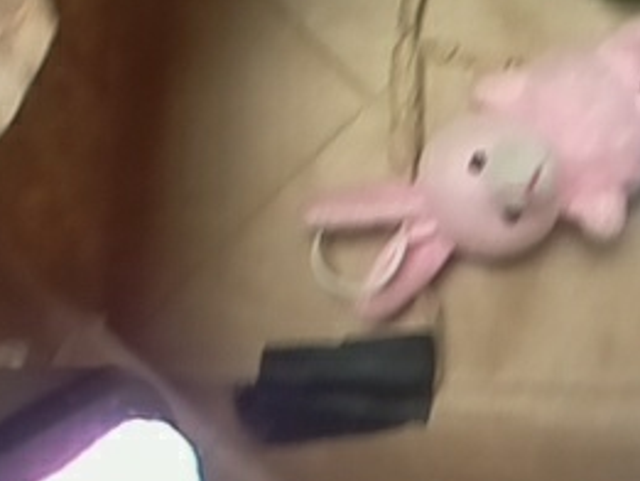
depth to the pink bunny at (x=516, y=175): 19.0 cm
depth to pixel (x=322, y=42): 23.8 cm
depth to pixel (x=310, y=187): 23.8 cm
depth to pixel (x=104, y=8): 24.6 cm
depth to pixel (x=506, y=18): 23.1 cm
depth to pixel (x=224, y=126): 24.2 cm
